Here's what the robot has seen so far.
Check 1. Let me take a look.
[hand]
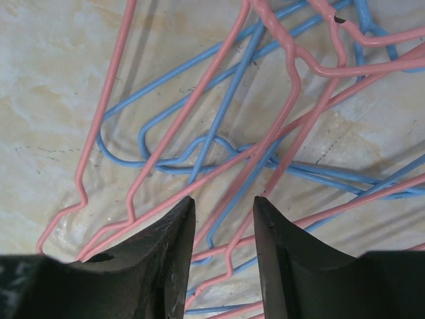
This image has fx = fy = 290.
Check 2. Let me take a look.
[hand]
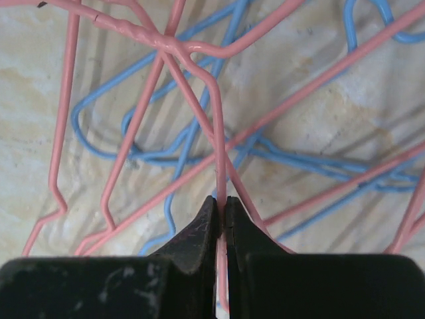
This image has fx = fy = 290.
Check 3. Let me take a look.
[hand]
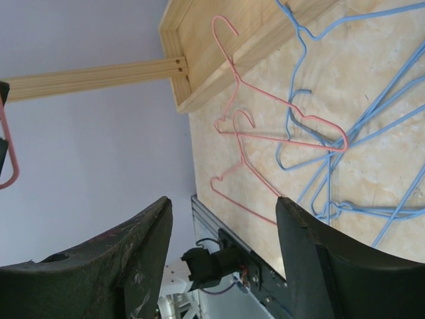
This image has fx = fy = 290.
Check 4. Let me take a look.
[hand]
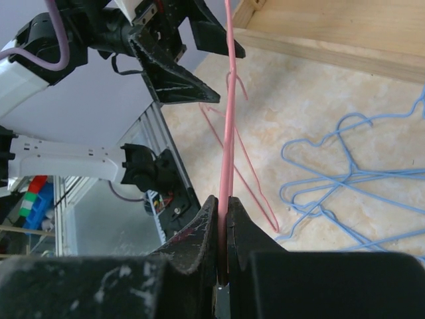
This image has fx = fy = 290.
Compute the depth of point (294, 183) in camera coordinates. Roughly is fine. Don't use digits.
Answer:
fifty-one centimetres
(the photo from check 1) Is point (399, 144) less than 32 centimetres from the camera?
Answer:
yes
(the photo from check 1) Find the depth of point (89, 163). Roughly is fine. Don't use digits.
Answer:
twenty centimetres
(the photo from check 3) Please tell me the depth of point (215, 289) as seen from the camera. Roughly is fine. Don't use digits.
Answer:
ninety-one centimetres
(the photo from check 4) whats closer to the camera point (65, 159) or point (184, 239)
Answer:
point (184, 239)
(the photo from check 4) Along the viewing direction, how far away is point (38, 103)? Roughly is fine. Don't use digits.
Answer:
seventy-nine centimetres
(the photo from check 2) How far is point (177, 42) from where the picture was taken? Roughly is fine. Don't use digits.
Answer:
thirteen centimetres
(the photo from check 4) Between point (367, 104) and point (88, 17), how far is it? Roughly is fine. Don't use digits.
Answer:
forty-four centimetres
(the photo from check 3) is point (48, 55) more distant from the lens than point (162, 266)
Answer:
yes
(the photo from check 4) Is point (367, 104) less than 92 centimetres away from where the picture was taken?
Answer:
yes
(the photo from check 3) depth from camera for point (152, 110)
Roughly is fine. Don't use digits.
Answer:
eighty-four centimetres
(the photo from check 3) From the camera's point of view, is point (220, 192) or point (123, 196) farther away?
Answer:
point (123, 196)
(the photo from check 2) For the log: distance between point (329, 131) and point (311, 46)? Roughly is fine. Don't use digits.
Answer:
four centimetres
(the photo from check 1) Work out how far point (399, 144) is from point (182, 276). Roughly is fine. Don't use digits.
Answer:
thirteen centimetres
